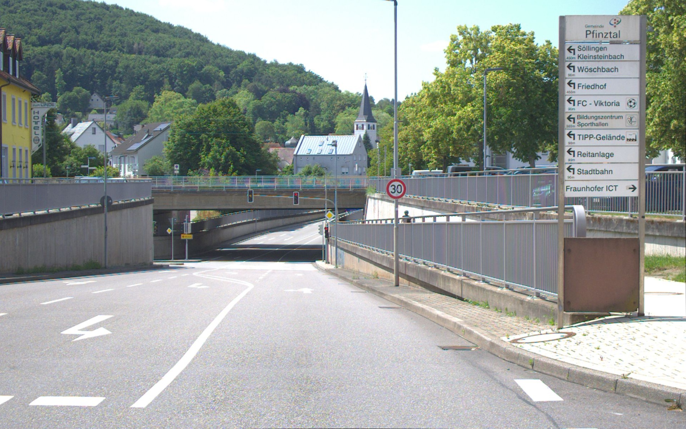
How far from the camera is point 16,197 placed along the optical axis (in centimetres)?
4016

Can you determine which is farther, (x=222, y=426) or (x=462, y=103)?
(x=462, y=103)

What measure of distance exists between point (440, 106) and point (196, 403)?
55055mm

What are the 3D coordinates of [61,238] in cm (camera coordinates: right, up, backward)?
(-1079, -109, -4739)

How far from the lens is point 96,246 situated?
182 ft

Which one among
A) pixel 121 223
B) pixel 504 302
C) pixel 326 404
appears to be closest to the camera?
pixel 326 404

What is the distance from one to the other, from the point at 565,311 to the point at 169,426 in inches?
307

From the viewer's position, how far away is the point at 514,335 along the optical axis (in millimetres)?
15171

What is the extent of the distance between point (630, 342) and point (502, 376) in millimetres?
1914

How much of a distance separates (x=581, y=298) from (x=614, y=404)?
450 centimetres

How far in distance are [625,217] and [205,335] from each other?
17530mm

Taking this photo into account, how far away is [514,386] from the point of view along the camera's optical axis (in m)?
11.4

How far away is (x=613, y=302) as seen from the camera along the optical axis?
1455cm

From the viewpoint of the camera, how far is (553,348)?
1324 cm

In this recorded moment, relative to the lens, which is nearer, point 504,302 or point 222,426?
point 222,426

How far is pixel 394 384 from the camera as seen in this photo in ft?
37.8

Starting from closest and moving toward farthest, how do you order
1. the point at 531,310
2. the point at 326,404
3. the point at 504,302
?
the point at 326,404
the point at 531,310
the point at 504,302

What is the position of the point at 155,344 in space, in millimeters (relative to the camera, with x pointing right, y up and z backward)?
(-2258, -1623, -14917)

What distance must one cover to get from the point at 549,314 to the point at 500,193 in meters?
27.1

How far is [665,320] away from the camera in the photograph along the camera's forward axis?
14.5 meters

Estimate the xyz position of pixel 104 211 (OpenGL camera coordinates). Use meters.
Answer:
(-11.02, -0.05, -57.19)

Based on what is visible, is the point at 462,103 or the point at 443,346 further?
the point at 462,103

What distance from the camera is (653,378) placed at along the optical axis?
10.7m
